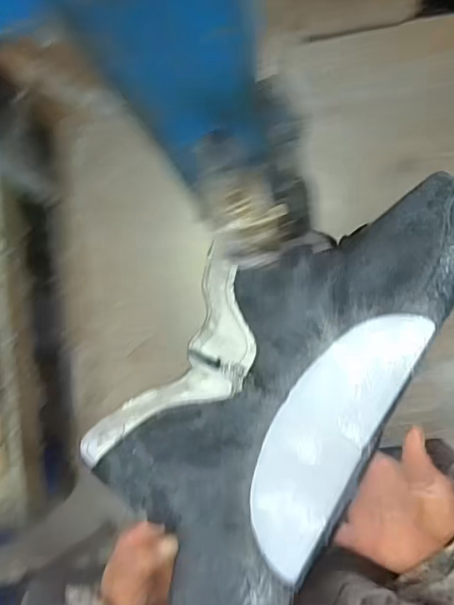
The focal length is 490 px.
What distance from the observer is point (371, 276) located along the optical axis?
40.2cm

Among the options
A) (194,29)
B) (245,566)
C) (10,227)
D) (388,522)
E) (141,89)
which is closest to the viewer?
(194,29)

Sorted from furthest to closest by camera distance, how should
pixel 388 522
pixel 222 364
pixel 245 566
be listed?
pixel 222 364, pixel 388 522, pixel 245 566

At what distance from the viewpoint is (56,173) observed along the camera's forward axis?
26.65 inches

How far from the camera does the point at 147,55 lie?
0.179 metres

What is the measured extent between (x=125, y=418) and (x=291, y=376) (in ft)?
0.501

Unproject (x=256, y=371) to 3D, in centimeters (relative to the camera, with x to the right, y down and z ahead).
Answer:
(2.7, 6.0, 42.1)

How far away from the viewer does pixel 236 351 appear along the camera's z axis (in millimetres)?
432

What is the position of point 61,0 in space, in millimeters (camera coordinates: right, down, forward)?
(-49, -91, 153)

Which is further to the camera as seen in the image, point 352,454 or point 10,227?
point 10,227

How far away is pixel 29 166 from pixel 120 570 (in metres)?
0.506

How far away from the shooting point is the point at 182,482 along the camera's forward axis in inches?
14.78

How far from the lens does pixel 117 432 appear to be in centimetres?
42.5

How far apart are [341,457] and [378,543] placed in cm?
7.3

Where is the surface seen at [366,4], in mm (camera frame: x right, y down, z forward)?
(146, -308, 508)

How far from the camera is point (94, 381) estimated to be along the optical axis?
2.233 feet

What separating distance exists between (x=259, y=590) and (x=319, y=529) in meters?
0.058

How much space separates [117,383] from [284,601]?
0.423m

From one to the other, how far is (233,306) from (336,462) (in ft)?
0.528

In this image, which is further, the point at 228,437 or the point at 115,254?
the point at 115,254

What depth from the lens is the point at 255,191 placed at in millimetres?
265

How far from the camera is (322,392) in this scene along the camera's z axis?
15.36 inches

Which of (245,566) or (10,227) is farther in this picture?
(10,227)
